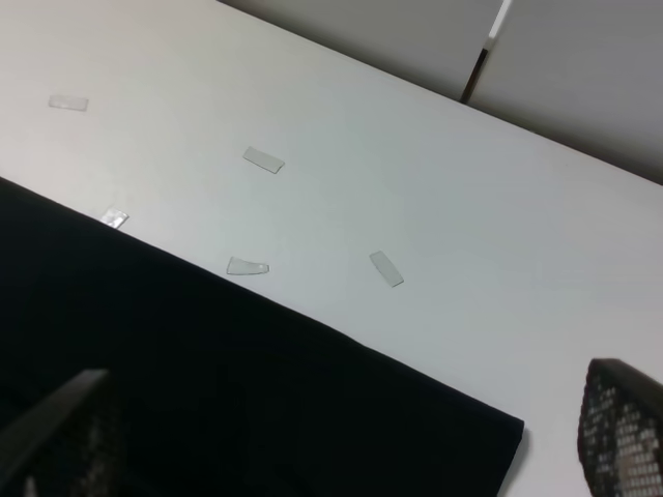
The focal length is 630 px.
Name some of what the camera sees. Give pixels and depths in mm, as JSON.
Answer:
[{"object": "white table", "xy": [435, 186], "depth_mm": 506}, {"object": "black short sleeve", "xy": [208, 384], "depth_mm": 422}]

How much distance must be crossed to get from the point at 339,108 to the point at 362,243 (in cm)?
11.9

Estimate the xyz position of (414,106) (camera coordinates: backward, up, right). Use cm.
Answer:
(-52.8, 11.9, 6.8)

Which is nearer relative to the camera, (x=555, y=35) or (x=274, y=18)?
(x=555, y=35)

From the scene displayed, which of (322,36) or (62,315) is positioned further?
(322,36)

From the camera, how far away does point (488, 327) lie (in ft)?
1.55

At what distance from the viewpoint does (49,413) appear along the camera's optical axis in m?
0.09

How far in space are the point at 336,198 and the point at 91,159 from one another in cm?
19.2

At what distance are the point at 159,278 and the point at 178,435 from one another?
0.11 metres

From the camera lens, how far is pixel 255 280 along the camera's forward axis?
0.47 m

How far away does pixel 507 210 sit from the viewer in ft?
1.65

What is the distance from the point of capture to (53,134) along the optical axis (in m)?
0.50

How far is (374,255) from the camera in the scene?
48.3cm

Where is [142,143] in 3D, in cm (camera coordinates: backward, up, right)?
(-50.0, 8.3, -15.1)

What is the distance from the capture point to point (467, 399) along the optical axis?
1.469 ft

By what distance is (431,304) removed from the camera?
0.47 meters

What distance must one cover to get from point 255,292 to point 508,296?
0.19m
